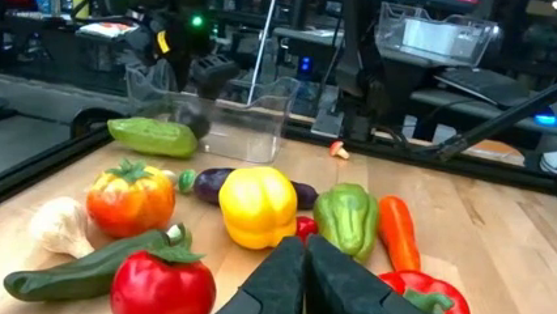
A time-of-flight sensor at the camera times light round trips. Which gives the longer round trip: the dark eggplant located at column 211, row 179 or the red pepper located at column 432, row 293?
Answer: the dark eggplant
Reading the image from its right edge, does the tomato located at column 132, row 191 come later than the yellow pepper located at column 256, row 195?
Answer: yes
If this image were projected onto a thin translucent screen, which side of the red pepper located at column 432, row 293 would the tomato located at column 132, row 191 seem to be on, right or left, to someone standing behind the screen?
Answer: right
Suppose the photo is turned upside down. Does the dark eggplant located at column 211, row 179 end up nearer the bottom than the red pepper located at column 432, row 293?
Answer: yes
Suppose a hand presses on the camera-view left side of the red pepper located at column 432, row 293 and shoves it sideways; will the red pepper located at column 432, row 293 go away from the gripper or toward the gripper?
Answer: away from the gripper
If objects were handed over in order from the top of the image to the bottom, which of the red pepper located at column 432, row 293 or the yellow pepper located at column 256, row 195 would be handed over last?
Answer: the red pepper
